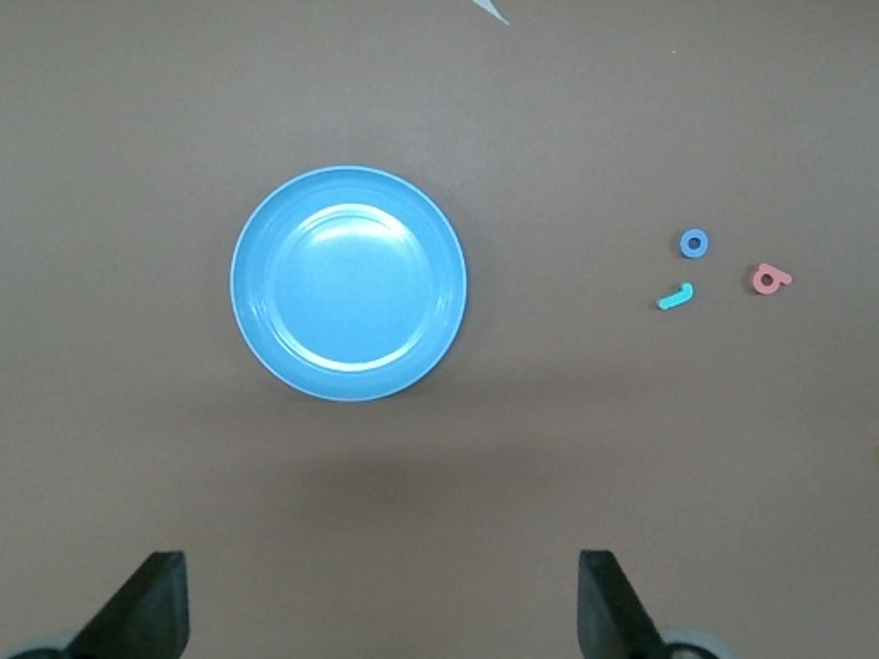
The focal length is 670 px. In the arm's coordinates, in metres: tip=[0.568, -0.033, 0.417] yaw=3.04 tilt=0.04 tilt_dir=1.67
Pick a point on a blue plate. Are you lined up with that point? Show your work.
Blue plate: pixel (350, 281)
Where the gripper would land: (411, 323)
Gap right in the picture ≈ -0.051 m
Gap up in the picture ≈ 0.038 m
Picture right, in the arm's axes = (cos(yaw), sin(yaw)) = (cos(3.04), sin(3.04)) = (-0.995, 0.101)
Picture up, in the arm's axes = (-sin(yaw), cos(yaw)) = (-0.101, -0.995)
Move = gap right × picture right + gap up × picture up = -0.051 × (-0.995, 0.101) + 0.038 × (-0.101, -0.995) = (0.047, -0.043) m
New position = tip + move = (0.568, -0.033) + (0.047, -0.043) = (0.615, -0.076) m
Length of the move = √(0.047² + (-0.043)²) = 0.064 m
Lined up (within 0.02 m)? 0.064 ≥ 0.02, so no
